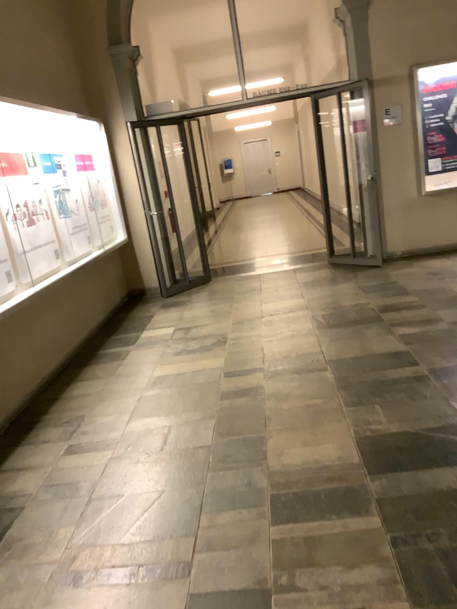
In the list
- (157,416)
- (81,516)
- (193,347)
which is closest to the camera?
(81,516)

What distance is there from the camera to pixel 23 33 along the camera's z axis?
441cm

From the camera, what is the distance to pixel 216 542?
208 centimetres

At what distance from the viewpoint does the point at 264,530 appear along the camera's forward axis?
2104mm

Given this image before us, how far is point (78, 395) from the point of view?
3805mm

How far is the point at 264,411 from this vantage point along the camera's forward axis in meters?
3.10

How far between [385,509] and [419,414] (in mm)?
802

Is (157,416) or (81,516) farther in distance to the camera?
(157,416)

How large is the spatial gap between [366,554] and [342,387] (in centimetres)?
140

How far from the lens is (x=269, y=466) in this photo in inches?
99.9

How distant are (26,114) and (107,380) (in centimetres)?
236

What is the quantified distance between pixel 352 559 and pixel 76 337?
3.42 m

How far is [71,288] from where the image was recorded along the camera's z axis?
4711 mm

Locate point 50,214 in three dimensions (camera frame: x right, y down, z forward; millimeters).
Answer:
(-1565, -739, 4496)

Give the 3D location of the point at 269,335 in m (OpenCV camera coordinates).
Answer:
(0.36, 0.32, 4.37)

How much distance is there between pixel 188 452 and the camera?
110 inches

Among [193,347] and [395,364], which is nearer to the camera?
[395,364]

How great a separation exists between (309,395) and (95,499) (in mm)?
1416

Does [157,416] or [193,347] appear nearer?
[157,416]

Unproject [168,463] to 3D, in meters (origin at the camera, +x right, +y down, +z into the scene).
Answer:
(-0.31, 0.88, 2.71)

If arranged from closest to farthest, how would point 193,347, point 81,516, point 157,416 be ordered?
point 81,516 → point 157,416 → point 193,347

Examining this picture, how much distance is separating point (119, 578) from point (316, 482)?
3.08 feet

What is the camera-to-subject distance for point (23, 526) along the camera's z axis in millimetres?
2391
